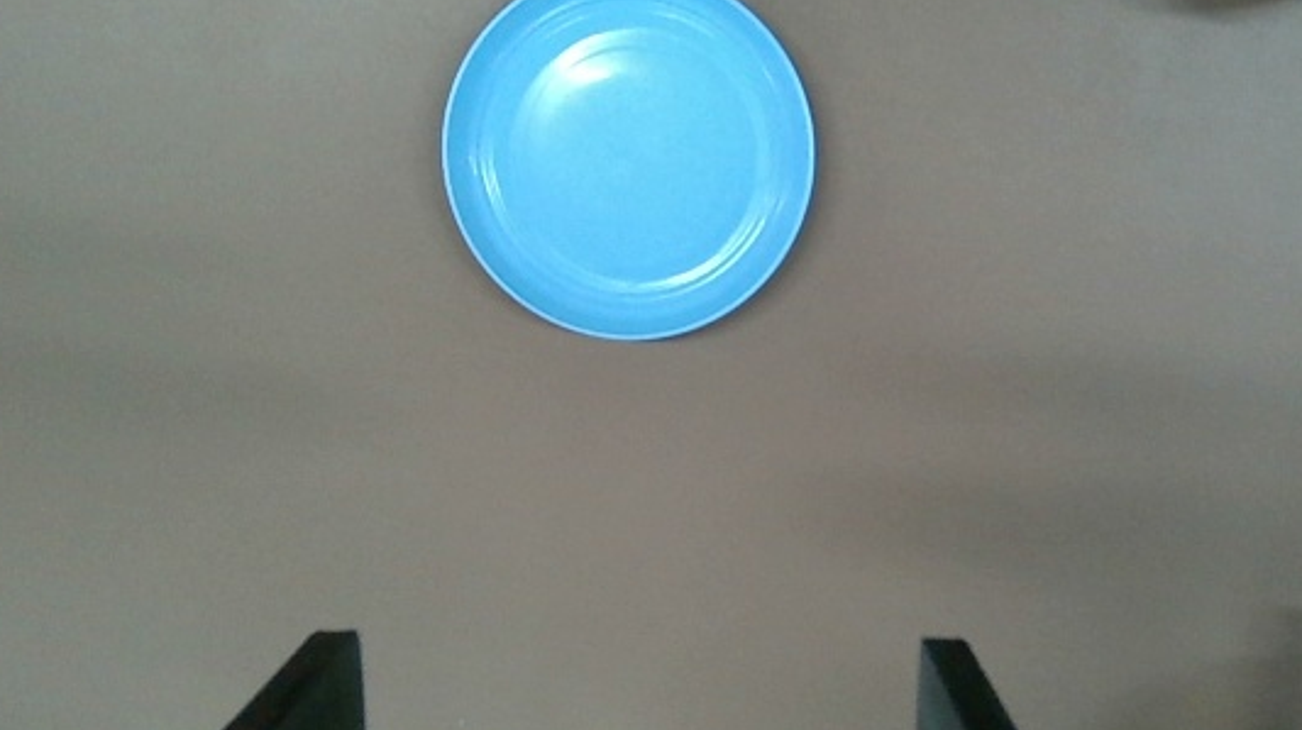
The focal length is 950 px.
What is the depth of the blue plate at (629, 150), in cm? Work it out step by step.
Actual size ≈ 20.2 cm
Edge pixels: (440, 152), (817, 152)
Size in the image = 817 − 440 = 377 px
Depth = focal length × actual size / size in the image = 950 × 20.2 / 377 = 50.9 cm
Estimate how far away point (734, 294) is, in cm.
51.9
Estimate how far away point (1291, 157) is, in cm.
51.3
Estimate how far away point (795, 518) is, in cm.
56.3
